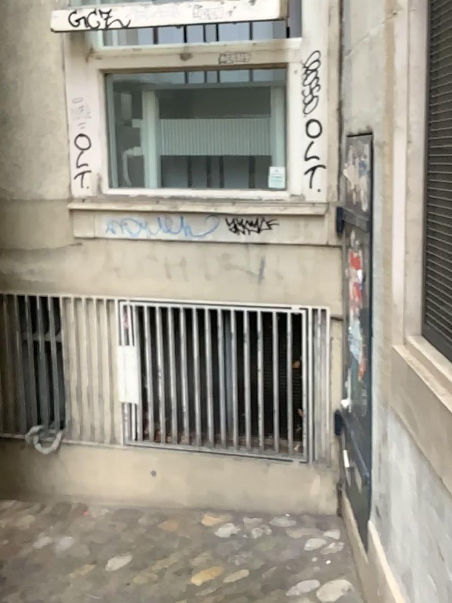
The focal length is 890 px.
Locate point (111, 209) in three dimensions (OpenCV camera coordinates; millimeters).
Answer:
(-439, -355, 3454)

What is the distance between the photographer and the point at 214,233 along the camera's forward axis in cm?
331

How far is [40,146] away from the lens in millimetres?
3508

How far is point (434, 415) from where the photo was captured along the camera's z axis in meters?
1.74

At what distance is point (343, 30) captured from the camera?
2.67 metres

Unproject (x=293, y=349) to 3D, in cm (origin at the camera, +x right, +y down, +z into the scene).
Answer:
(25, 18, 327)

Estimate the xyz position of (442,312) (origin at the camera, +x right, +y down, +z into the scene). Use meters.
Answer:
(0.48, 0.02, 1.95)

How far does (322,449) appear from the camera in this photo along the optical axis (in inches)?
131

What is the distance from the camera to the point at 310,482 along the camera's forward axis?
3416mm

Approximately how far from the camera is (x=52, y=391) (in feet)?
12.1

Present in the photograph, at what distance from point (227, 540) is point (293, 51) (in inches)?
68.8

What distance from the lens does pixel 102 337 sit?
11.7 ft

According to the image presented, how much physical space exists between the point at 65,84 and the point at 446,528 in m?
2.42

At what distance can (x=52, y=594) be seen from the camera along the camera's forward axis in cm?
297

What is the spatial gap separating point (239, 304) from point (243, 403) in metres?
0.39
